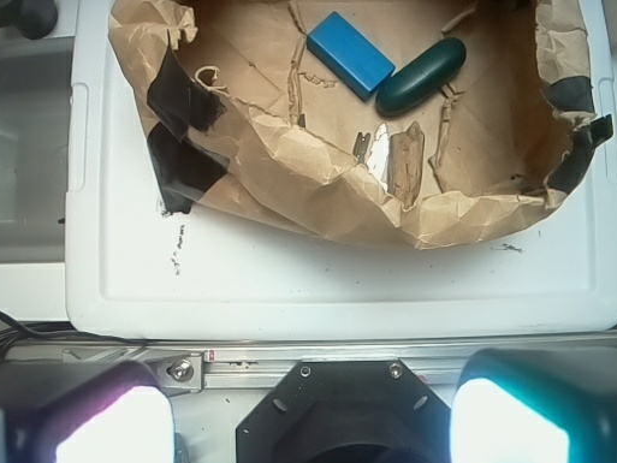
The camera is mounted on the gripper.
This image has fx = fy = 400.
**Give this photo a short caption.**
Objects in a torn paper bag

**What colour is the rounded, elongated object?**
It is dark green.

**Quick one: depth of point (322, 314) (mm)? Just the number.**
269

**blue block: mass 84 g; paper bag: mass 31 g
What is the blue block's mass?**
84 g

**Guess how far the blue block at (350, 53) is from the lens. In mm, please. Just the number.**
275

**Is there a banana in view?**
No, there isn't.

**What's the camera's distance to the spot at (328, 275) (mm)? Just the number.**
272

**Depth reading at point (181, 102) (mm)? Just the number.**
182

